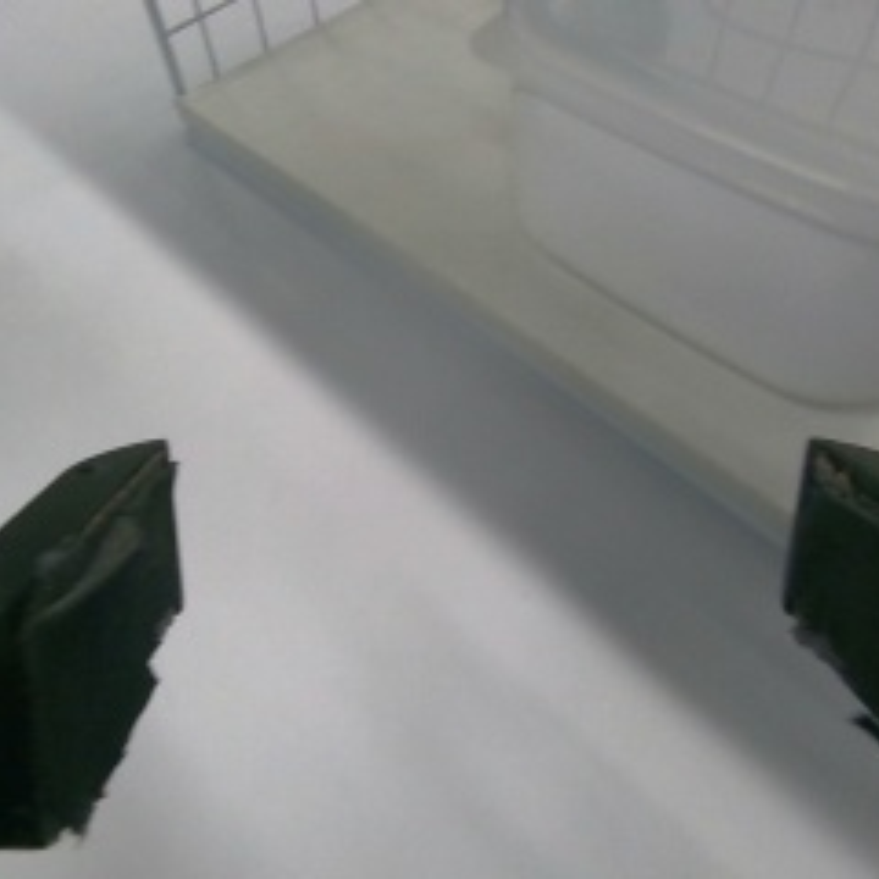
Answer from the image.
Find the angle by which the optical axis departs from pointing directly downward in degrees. About 35°.
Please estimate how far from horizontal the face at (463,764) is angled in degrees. About 0°.
